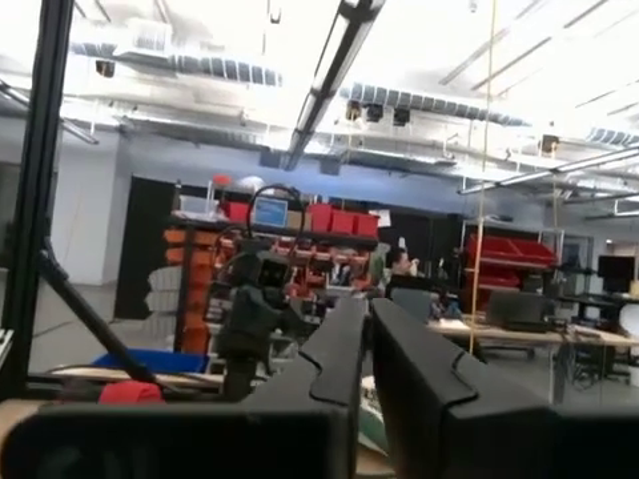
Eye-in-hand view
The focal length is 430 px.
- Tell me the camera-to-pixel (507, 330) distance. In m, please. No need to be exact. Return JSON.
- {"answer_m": 2.5}
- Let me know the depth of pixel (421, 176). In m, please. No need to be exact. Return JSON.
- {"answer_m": 5.3}
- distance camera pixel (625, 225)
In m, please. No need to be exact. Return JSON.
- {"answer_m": 5.3}
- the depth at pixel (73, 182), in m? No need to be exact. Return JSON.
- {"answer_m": 4.9}
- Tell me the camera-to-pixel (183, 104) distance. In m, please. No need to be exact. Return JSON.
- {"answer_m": 4.7}
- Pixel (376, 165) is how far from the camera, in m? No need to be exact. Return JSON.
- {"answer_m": 5.3}
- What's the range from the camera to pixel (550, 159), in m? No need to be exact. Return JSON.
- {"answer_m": 5.2}
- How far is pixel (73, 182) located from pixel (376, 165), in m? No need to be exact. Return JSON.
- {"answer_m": 3.5}
